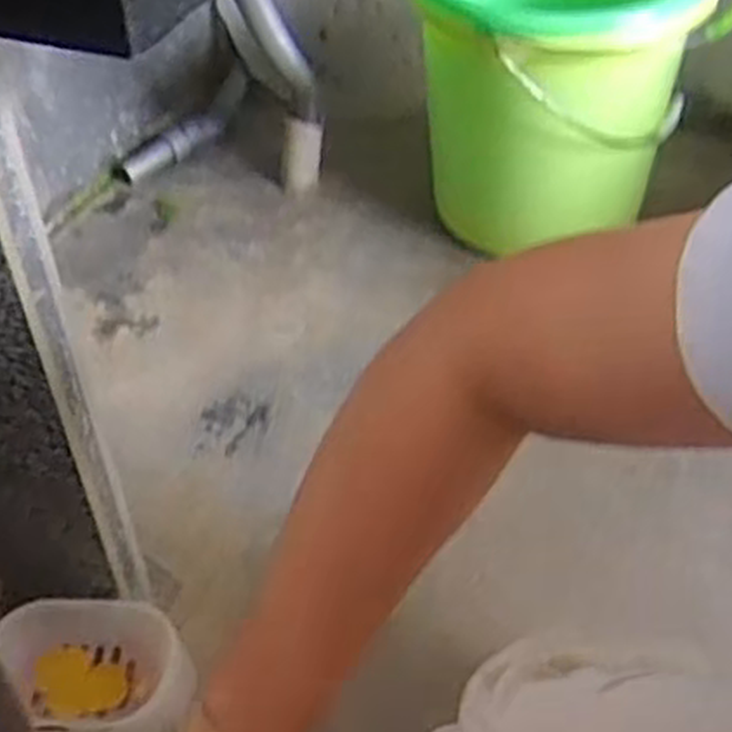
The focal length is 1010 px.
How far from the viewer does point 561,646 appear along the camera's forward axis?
87.9 cm

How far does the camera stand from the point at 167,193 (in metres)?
1.34

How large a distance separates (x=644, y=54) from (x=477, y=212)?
0.27 m

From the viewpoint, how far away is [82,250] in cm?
124.0

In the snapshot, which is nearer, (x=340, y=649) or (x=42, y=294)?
(x=340, y=649)

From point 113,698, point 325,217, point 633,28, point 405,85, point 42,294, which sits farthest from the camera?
point 405,85

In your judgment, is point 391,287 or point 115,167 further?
point 115,167

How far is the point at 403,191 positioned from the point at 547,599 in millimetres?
791

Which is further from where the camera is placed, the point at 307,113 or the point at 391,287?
the point at 307,113

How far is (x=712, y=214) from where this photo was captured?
33.7cm

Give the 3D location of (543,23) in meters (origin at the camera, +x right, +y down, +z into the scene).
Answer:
(0.169, -0.326, 0.952)

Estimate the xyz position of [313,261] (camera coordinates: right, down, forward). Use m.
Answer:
(-0.064, -0.128, 1.217)

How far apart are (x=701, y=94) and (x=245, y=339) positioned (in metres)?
0.78

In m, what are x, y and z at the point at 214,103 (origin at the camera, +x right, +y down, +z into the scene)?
(-0.270, -0.467, 1.768)

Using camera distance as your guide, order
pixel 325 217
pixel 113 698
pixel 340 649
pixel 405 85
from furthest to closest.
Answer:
1. pixel 405 85
2. pixel 325 217
3. pixel 113 698
4. pixel 340 649

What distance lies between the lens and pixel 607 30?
958 millimetres

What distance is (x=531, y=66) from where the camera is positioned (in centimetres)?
96.6

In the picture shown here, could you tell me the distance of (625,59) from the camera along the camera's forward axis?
38.77 inches

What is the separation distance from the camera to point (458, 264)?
1.23 m

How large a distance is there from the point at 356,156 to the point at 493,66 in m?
0.50

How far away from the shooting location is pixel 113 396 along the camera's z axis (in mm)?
1064

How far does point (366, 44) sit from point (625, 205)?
480 mm

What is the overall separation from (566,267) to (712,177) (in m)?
1.19
